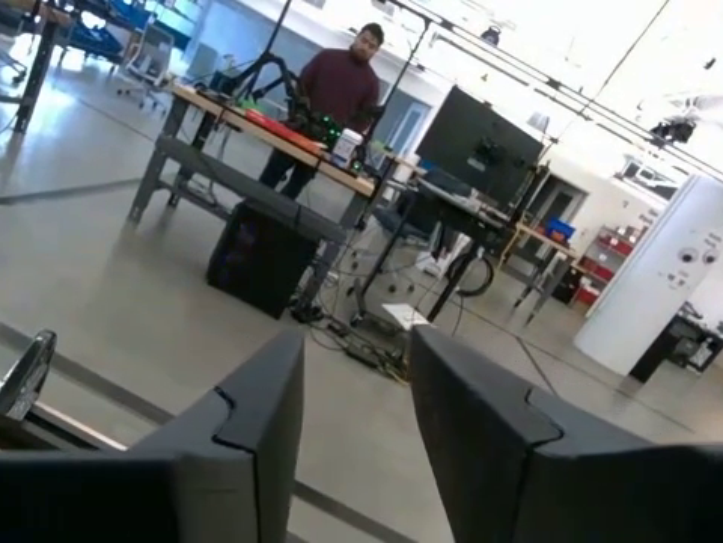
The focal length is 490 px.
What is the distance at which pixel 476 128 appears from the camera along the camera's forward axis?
9.408 feet

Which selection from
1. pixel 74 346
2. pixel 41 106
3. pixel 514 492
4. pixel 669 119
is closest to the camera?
pixel 514 492

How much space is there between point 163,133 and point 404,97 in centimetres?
183.8

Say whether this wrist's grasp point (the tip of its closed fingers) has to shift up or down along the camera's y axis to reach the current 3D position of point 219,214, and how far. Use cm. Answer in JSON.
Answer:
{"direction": "up", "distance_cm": 34.9}

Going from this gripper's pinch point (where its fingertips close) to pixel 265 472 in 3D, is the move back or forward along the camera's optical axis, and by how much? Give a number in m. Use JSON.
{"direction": "back", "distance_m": 0.046}

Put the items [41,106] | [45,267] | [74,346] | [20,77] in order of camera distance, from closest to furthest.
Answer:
[74,346]
[45,267]
[20,77]
[41,106]

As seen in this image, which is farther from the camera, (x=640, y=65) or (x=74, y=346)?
(x=640, y=65)

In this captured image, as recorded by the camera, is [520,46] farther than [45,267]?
Yes

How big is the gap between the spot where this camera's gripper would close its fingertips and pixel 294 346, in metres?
0.022

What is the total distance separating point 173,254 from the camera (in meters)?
2.613

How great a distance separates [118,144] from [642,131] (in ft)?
13.887

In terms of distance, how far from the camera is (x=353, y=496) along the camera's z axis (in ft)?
5.448

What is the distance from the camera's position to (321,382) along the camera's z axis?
7.308 feet

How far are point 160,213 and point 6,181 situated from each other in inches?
33.56

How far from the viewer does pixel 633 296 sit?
4.269 m

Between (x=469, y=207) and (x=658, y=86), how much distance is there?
2358 mm

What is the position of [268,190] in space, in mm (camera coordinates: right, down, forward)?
(-519, -448, 2696)

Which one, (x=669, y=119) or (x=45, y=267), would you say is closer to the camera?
(x=45, y=267)

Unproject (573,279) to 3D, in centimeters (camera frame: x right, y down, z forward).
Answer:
(206.5, 8.1, 499.9)

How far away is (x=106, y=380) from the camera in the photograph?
1523mm

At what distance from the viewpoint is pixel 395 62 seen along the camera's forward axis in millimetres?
3733

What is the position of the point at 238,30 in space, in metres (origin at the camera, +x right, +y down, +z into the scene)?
(-0.995, -1.941, 3.865)

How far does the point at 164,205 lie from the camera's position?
3168 mm

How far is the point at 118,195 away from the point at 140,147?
1282 mm

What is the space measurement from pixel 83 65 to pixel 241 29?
5.756 ft

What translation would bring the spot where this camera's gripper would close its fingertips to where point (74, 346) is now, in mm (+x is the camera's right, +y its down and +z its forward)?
(-980, 237, 1479)

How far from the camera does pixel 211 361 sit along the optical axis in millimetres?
1933
